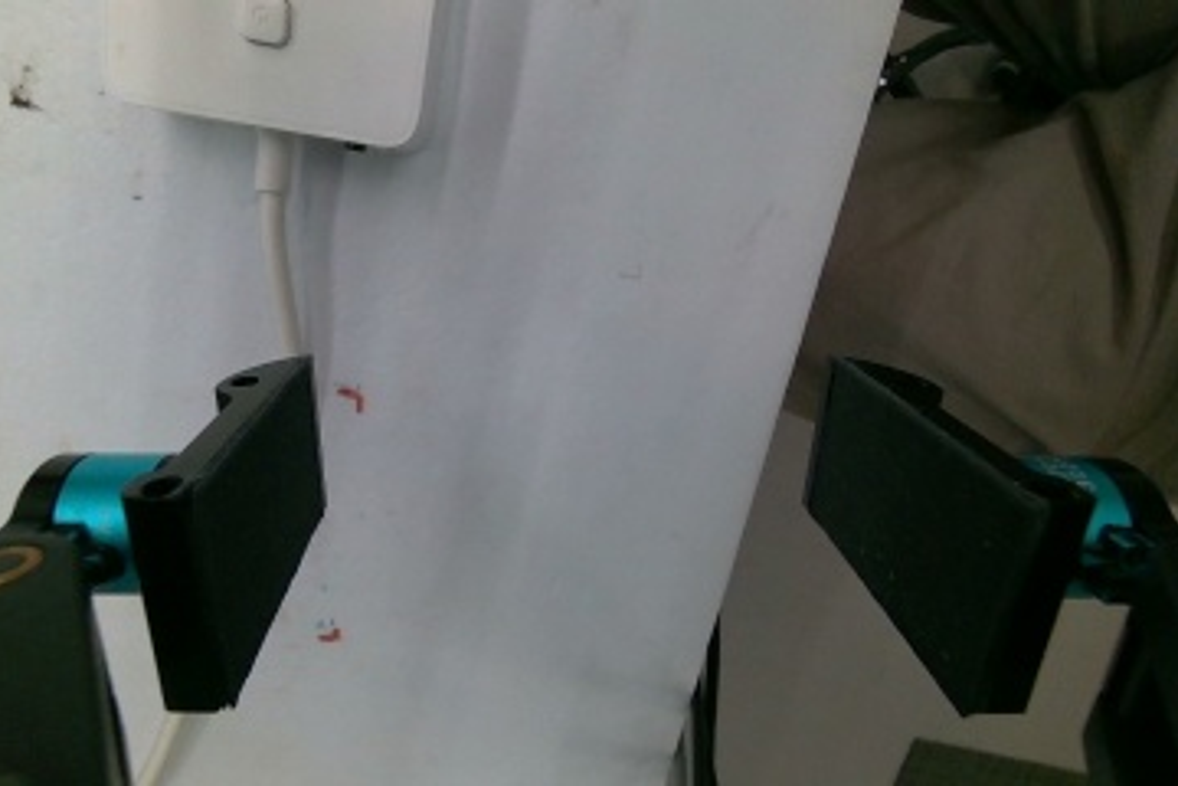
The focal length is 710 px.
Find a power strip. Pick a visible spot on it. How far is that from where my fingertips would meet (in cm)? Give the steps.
Where the fingertips would meet: pixel (568, 433), depth ≈ 11.2 cm
Power strip: pixel (302, 67), depth ≈ 18.6 cm
Forward = object depth − fingertip depth = 18.6 − 11.2 = 7.4 cm
Right of the fingertips ≈ -6.3 cm
Down from the fingertips ≈ -9.2 cm
Total distance = √(forward² + right² + down²) = √(7.4² + (-6.3)² + (-9.2)²) = 13.4 cm
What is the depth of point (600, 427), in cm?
24.5
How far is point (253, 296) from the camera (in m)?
0.233
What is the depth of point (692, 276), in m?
0.231
